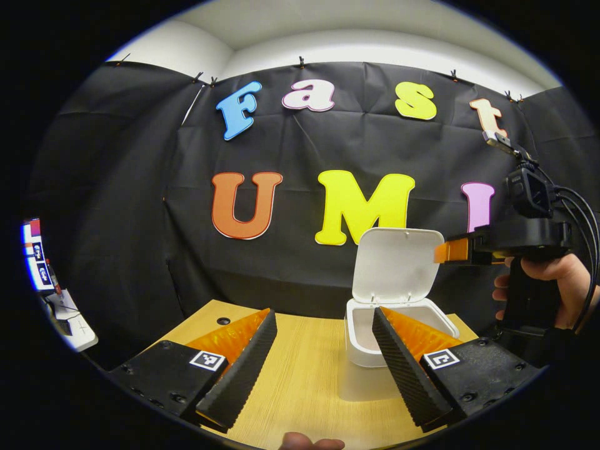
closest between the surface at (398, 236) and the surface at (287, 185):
the surface at (398, 236)
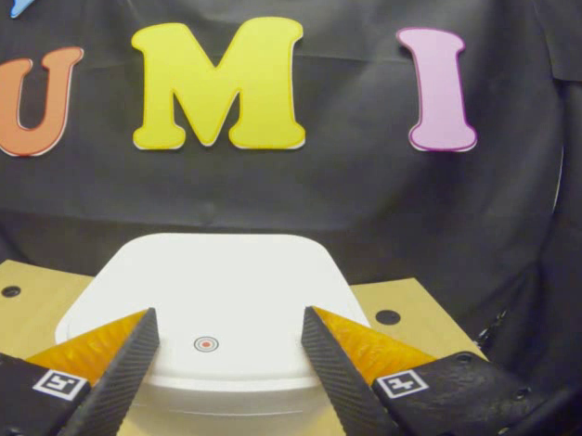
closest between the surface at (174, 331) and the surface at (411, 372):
the surface at (411, 372)
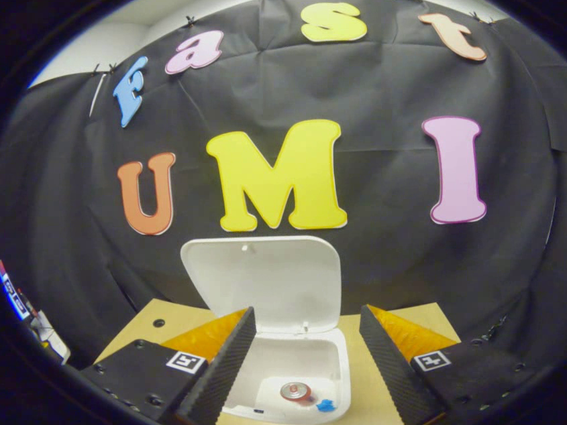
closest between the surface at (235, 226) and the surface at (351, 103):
the surface at (351, 103)
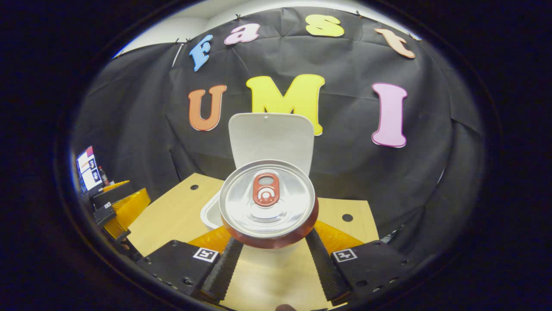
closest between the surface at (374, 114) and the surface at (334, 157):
the surface at (374, 114)
